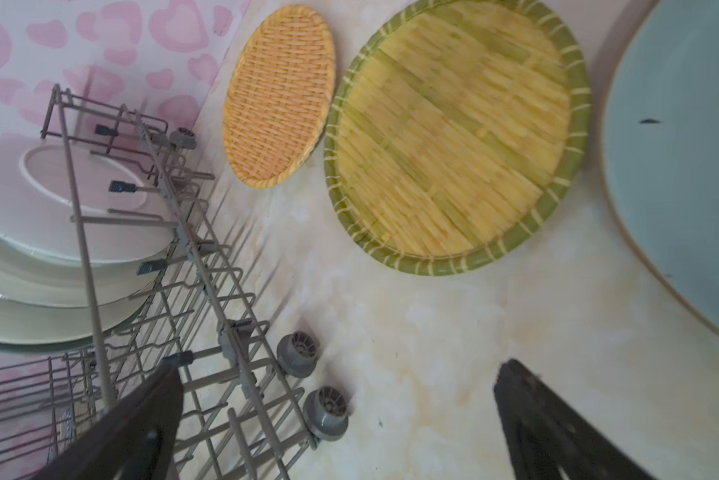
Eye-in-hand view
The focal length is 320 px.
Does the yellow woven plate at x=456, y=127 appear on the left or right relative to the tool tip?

Should be right.

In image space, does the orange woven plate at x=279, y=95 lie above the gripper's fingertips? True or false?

True.

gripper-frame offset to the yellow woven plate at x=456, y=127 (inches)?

Measured from the fingertips in the tool frame, the yellow woven plate at x=456, y=127 lies 3.3 inches right, 1.2 inches up and 5.9 inches forward.

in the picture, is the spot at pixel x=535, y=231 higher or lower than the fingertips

In the picture, the spot at pixel x=535, y=231 appears higher than the fingertips.

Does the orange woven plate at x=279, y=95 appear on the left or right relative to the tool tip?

Should be left.

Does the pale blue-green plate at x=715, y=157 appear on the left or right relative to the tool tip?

Should be right.

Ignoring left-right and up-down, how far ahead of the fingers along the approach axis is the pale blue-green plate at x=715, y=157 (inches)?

Estimated 2.9 inches.

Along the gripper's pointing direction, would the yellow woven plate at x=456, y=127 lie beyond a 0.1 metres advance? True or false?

true

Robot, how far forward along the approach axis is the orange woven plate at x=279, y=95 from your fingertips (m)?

Around 0.299 metres to go.

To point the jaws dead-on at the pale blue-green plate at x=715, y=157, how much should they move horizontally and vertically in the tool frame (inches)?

The gripper should go 6.8 inches right and 1.5 inches up.

